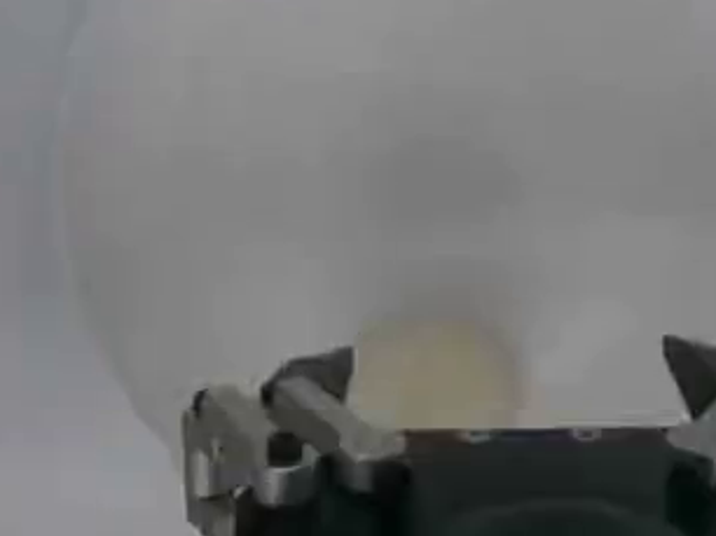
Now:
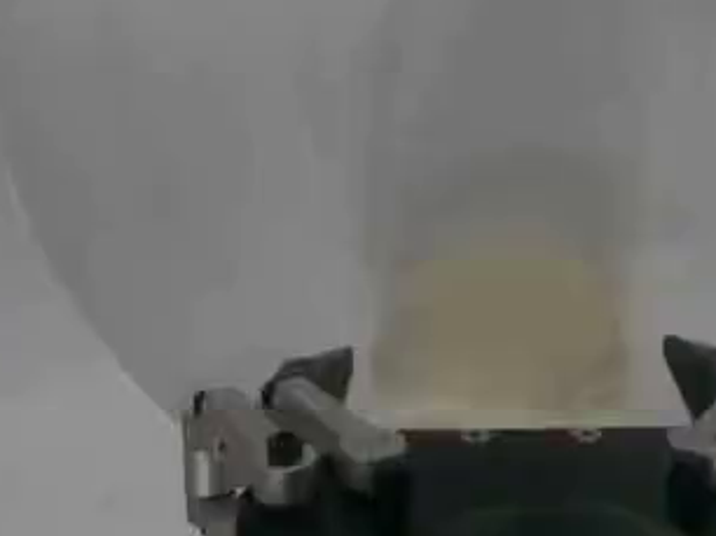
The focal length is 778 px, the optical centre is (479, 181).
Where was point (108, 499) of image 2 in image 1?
[115, 525]
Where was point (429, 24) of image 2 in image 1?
[377, 158]
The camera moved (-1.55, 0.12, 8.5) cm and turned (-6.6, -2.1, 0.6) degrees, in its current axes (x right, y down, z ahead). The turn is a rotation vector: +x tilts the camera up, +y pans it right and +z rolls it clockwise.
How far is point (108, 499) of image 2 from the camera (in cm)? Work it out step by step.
Match in image 1: (115, 525)
Lens distortion: small
Corrected for the turn = (115, 525) rotated by (6.6, 2.1, -0.6) degrees = (167, 422)
Parallax in y = 422 - 499 = -77 px
Pixels from centre = 422 - 181 = 241 px
Depth = (focal length * move down - pixels from centre * move ahead) / parallax = (778 * 0.12 - 241 * 8.5) / (-77) = (93.36 - 2048.5) / (-77) = -1955.14 / (-77) = 25.4 cm
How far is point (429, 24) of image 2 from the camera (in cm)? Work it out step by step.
Match in image 1: (377, 158)
Lens distortion: small
Corrected for the turn = (377, 158) rotated by (6.6, 2.1, -0.6) degrees = (404, 69)
Parallax in y = 69 - 24 = 45 px
Pixels from centre = 69 - 181 = -112 px
Depth = (focal length * move down - pixels from centre * move ahead) / parallax = (778 * 0.12 - (-112) * 8.5) / 45 = (93.36 - (-952)) / 45 = 1045.36 / 45 = 23.2 cm
